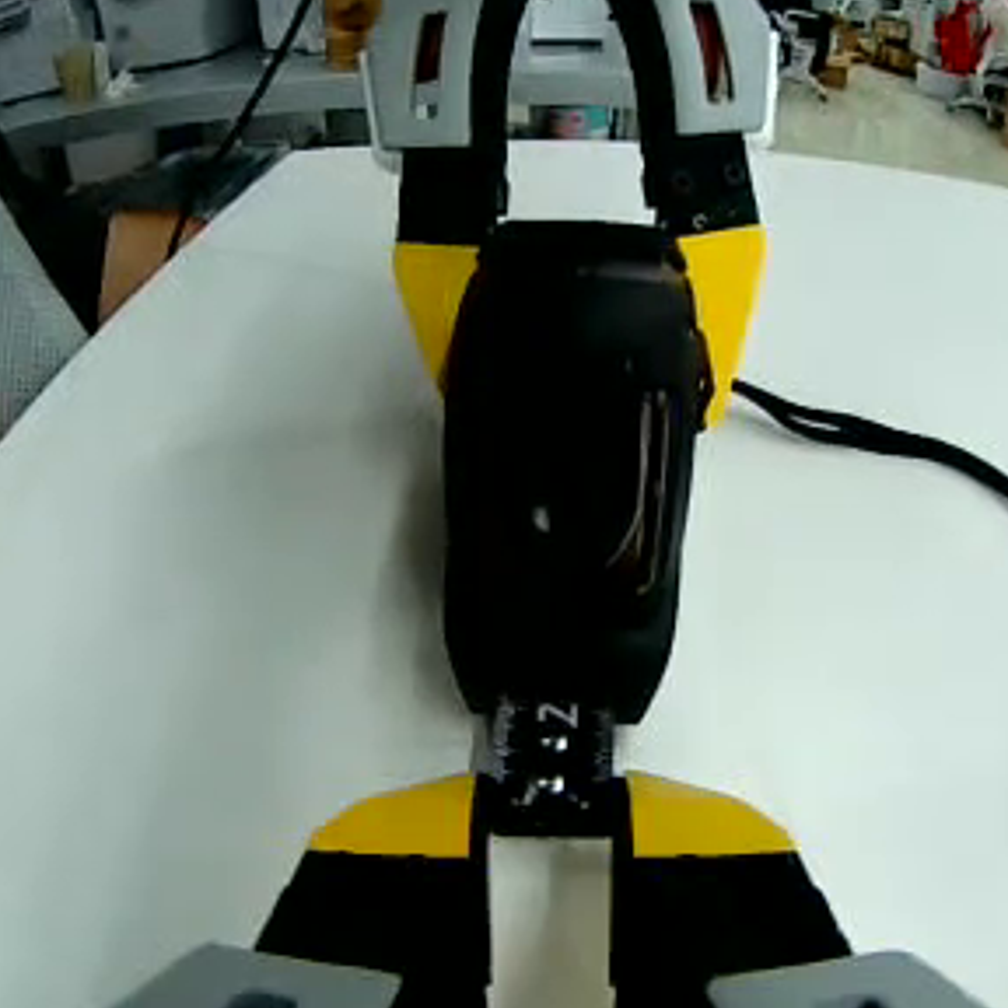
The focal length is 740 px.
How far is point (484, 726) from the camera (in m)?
0.145
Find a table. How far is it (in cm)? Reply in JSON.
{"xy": [1006, 757], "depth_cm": 13.5}
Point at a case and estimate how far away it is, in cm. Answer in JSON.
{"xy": [572, 446], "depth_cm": 11.7}
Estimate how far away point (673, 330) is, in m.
0.119
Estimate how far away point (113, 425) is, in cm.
22.6
